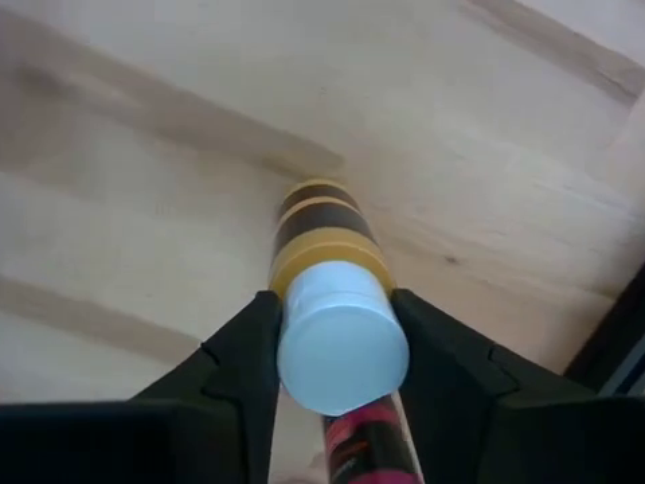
Give an estimate of the distance between the brown-and-yellow banded bottle near <325, 241> and pixel <116, 264>. Answer in inches. Digits only.
4.7

Work out how far the brown-and-yellow banded bottle near <325, 241> is from the camera's viewpoint. Answer in inches. Digits only.
4.2

What is the depth value of pixel <340, 50> (inches)? Digits only.
6.3

Give an estimate of the distance between pixel <313, 453> and pixel <340, 50>. Answer in inches. Digits only.
7.7

depth from camera for pixel <59, 387>
Answer in inches. Digits only.
8.0

